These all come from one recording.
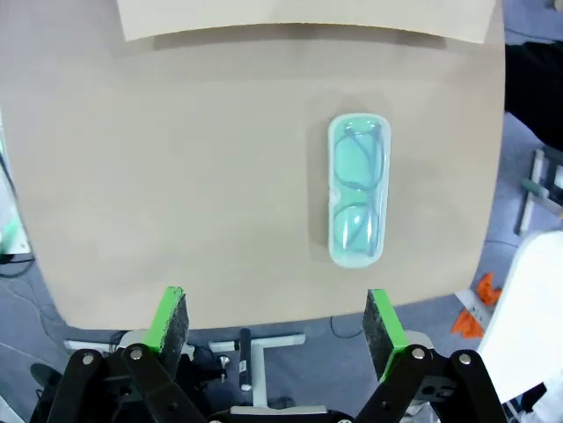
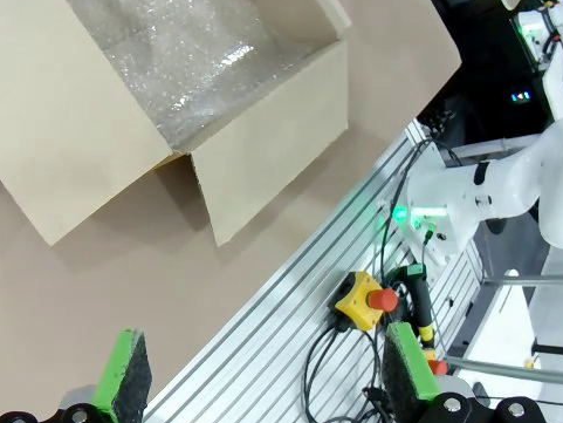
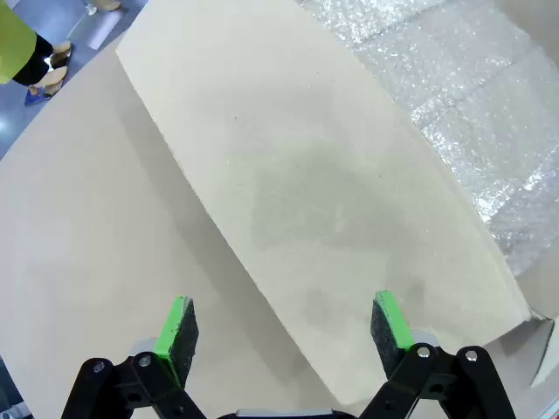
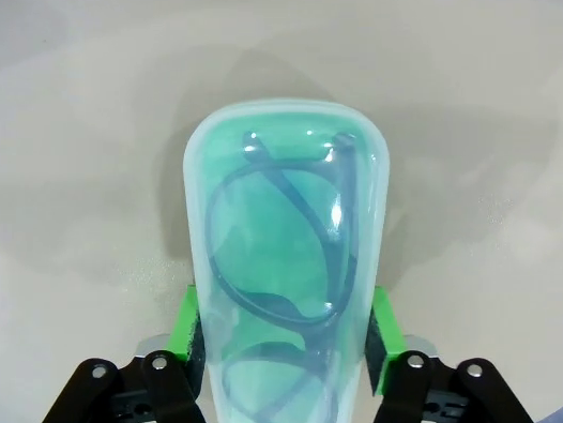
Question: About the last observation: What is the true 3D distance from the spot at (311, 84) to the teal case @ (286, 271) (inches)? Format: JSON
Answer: {"result_in": 2.5}

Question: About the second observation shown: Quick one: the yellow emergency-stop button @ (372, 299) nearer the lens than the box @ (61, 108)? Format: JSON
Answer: {"result": false}

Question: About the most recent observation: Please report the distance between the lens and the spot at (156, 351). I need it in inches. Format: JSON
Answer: {"result_in": 4.1}

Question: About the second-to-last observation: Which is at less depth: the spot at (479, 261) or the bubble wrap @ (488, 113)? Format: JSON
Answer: {"result": "spot at (479, 261)"}

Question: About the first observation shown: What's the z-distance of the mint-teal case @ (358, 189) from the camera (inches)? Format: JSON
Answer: {"result_in": 12.3}

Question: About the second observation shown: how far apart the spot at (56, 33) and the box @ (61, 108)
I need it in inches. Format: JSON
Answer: {"result_in": 2.5}

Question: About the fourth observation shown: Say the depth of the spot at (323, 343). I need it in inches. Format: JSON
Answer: {"result_in": 5.0}

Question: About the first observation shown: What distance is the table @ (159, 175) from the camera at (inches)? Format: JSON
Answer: {"result_in": 12.0}

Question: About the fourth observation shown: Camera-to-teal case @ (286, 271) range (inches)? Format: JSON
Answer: {"result_in": 4.8}

